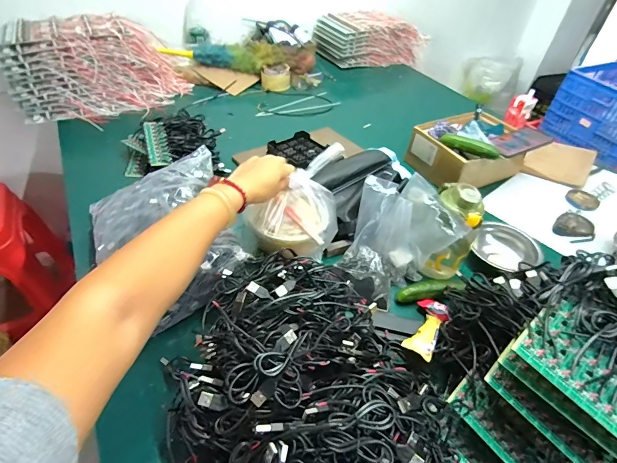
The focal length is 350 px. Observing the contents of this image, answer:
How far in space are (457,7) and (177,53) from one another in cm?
146.8

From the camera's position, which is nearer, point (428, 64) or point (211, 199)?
point (211, 199)

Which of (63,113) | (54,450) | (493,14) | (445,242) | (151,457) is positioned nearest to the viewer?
(54,450)

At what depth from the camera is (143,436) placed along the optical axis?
39.4 centimetres

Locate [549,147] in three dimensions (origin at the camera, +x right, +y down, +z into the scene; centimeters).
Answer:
(66.9, -23.2, 96.7)

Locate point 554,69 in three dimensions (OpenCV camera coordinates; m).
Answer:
(1.448, -0.953, 2.050)

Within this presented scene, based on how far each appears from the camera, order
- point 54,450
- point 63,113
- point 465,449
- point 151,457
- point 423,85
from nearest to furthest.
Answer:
point 54,450, point 151,457, point 465,449, point 63,113, point 423,85

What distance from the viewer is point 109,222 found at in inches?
22.36

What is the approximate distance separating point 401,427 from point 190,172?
1.758ft

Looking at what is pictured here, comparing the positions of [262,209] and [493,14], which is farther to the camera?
[493,14]

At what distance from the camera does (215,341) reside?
0.42m

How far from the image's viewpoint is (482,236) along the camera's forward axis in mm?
683

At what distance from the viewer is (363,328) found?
0.50m

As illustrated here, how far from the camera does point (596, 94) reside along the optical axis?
1510 mm

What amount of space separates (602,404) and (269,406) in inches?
12.59

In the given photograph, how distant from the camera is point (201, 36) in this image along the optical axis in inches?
45.49

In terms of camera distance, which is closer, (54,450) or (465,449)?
(54,450)

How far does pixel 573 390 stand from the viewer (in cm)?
33.4

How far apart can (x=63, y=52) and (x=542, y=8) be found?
2216 millimetres

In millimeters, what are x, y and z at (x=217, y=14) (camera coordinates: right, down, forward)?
(-305, -729, 1175)

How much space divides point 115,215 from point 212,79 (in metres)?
0.71

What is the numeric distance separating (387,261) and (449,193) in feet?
0.50

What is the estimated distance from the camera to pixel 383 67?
4.567 feet
